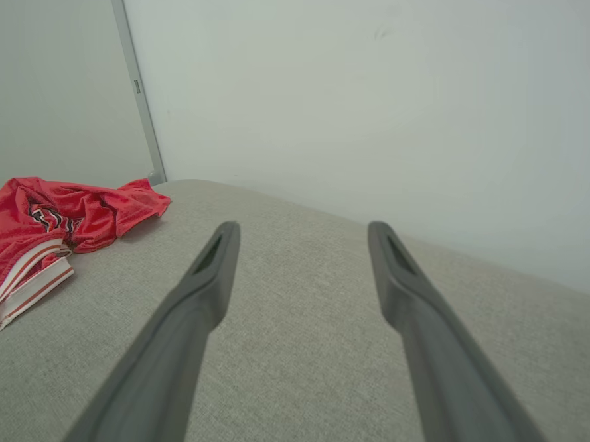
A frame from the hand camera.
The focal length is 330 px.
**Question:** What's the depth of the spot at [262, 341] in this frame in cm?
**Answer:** I'd estimate 28.4 cm.

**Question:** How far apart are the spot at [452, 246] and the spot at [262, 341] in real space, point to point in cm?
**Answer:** ~40.9 cm

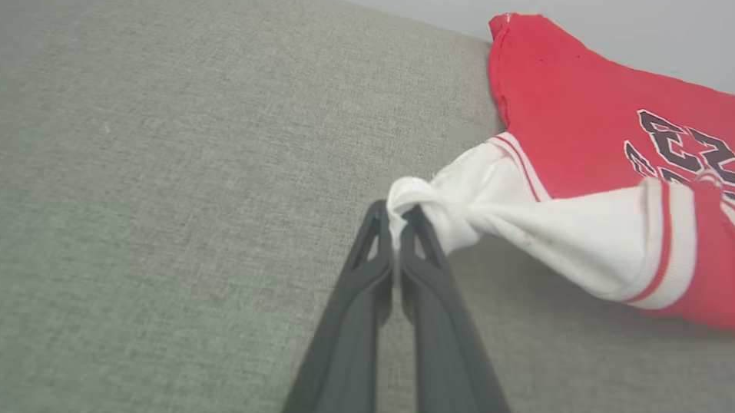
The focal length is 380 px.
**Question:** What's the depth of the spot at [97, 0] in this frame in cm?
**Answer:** I'd estimate 27.3 cm.

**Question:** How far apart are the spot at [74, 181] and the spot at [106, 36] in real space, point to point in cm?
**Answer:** ~12.7 cm

